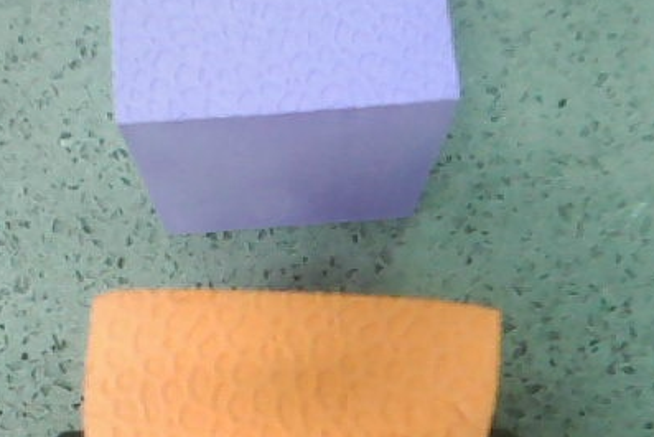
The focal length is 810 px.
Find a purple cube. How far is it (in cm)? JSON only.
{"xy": [272, 79], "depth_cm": 14.1}
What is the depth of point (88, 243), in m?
0.20
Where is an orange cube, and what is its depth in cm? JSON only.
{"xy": [290, 434], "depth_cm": 10.6}
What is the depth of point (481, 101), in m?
0.20
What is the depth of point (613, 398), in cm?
18.5
